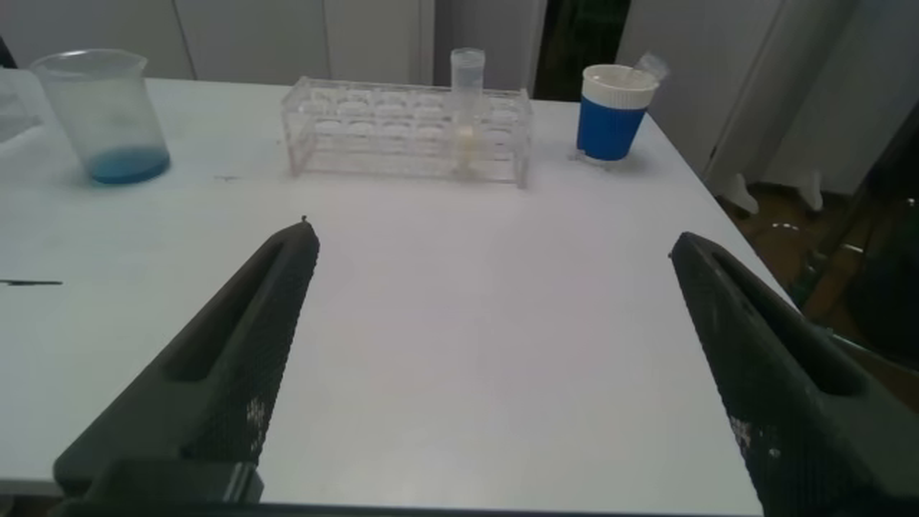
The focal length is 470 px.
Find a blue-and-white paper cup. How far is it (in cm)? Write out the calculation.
Position in the image: (621, 86)
Endpoints: (612, 160), (622, 67)
Span in pixels = √((622 − 612)² + (160 − 67)²) = 94 px
Physical span ≈ 10.0 cm
Depth = focal length × physical span / span in pixels = 470 × 10.0 / 94 = 50.0 cm
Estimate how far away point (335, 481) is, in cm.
24.5
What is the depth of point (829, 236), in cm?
99.2
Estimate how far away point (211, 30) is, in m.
1.264
